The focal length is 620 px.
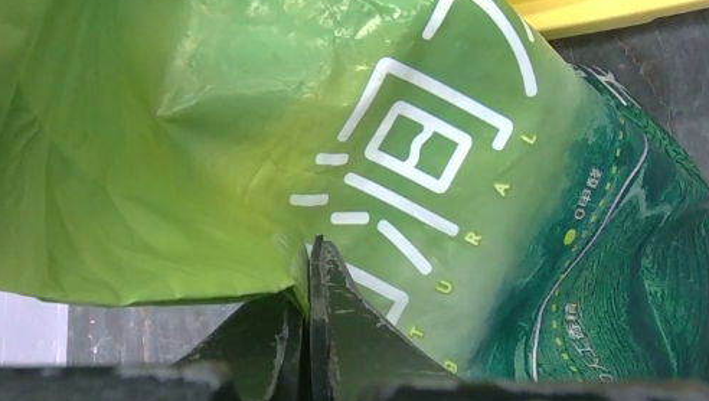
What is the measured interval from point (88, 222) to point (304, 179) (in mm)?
49

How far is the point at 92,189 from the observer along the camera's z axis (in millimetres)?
128

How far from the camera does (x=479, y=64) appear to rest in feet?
0.49

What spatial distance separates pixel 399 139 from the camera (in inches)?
5.90

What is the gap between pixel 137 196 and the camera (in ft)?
0.43

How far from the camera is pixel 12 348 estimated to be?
1.734 feet

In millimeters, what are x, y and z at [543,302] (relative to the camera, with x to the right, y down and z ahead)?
(55, 29, 186)

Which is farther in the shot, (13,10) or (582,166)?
(582,166)

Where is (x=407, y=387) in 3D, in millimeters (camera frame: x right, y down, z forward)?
(3, 10, 34)

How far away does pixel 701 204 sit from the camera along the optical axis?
0.723 feet

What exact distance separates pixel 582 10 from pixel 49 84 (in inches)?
7.29

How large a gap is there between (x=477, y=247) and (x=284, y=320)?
8.1cm

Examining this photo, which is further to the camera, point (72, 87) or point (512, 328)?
point (512, 328)

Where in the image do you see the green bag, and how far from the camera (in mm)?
(203, 75), 135 mm

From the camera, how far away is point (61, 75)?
124 mm

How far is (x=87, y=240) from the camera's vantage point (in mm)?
126

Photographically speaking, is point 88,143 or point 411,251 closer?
point 88,143
